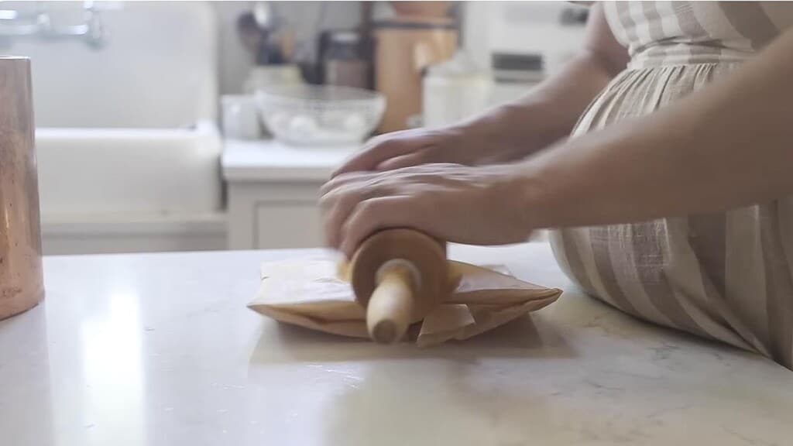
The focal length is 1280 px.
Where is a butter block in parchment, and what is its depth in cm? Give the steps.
Location: (345, 316)
Edges: (258, 294), (553, 301)
Apparent span = √((553 - 258)² + (301 - 294)²) = 295 px
Real span ≈ 25.8 cm
Distance = focal length × real span / apparent span = 1280 × 25.8 / 295 = 111.9 cm
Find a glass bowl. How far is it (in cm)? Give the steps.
Location: (320, 114)
Edges: (259, 112), (382, 115)
Apparent span = √((382 - 259)² + (115 - 112)²) = 123 px
Real span ≈ 24.7 cm
Distance = focal length × real span / apparent span = 1280 × 24.7 / 123 = 257.0 cm
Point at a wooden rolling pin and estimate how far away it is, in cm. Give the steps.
Location: (398, 280)
Edges: (378, 341), (414, 230)
Apparent span = √((414 - 378)² + (341 - 230)²) = 117 px
Real span ≈ 9.2 cm
Distance = focal length × real span / apparent span = 1280 × 9.2 / 117 = 100.6 cm
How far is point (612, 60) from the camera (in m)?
1.403
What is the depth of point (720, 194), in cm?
95.1
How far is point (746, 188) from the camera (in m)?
0.948
